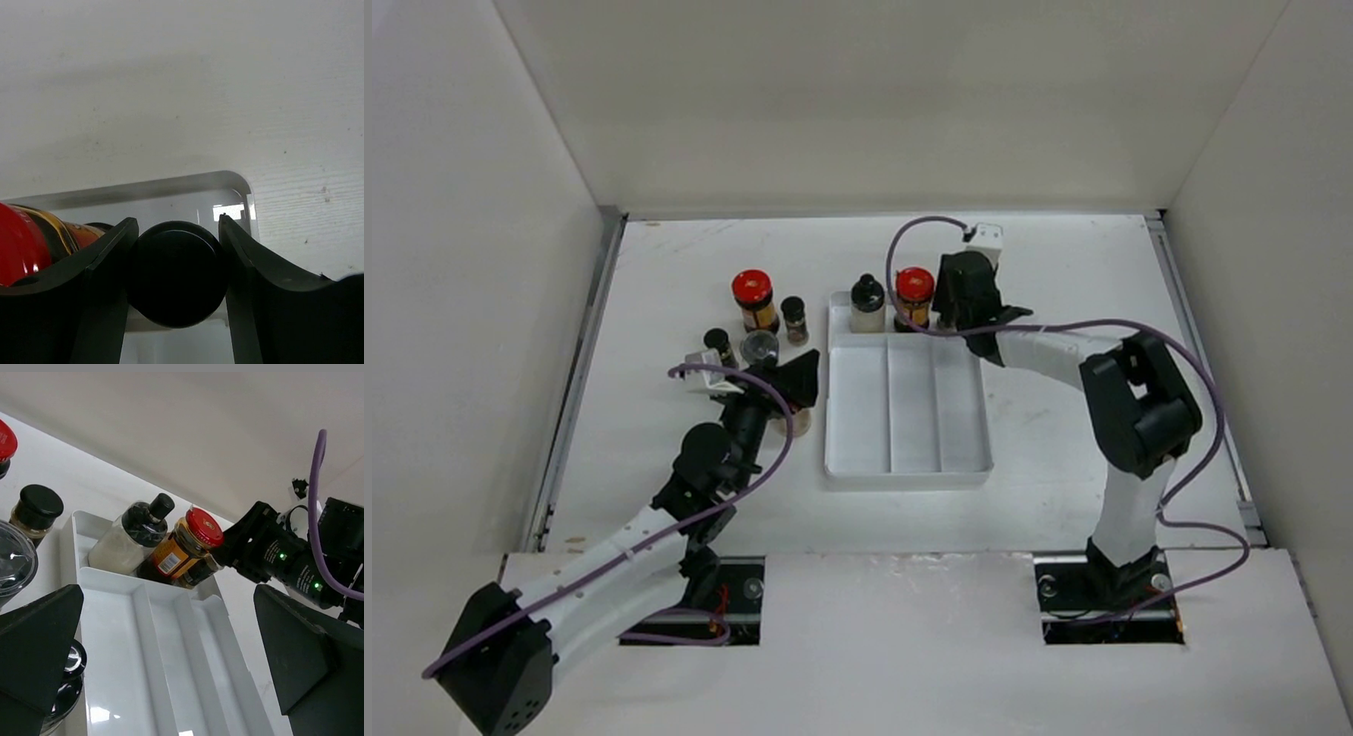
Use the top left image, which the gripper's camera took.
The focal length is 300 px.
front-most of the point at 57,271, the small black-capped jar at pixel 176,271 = point at 57,271
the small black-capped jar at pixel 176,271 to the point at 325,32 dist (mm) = 250
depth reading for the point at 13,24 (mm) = 303
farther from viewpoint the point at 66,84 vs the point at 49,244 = point at 66,84
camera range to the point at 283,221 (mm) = 224
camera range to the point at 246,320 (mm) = 86
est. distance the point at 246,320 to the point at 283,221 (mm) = 151
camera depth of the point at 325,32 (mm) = 255
